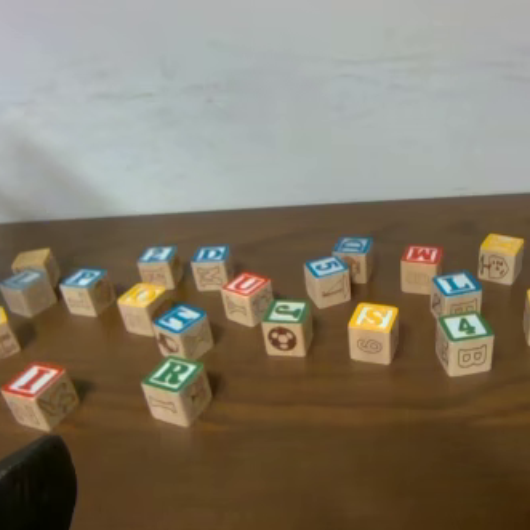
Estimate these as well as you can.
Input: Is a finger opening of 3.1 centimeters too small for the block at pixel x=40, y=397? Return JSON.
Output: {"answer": true}
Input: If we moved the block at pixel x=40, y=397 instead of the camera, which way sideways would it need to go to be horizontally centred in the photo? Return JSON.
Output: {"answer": "right"}
